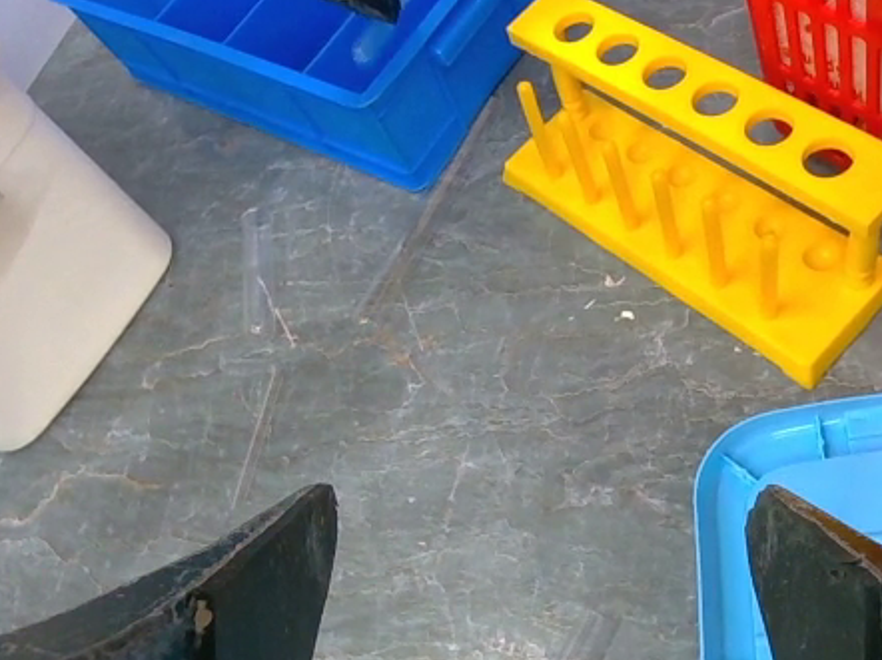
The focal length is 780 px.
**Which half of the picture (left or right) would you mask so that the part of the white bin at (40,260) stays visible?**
right

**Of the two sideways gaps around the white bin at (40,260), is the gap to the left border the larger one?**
no

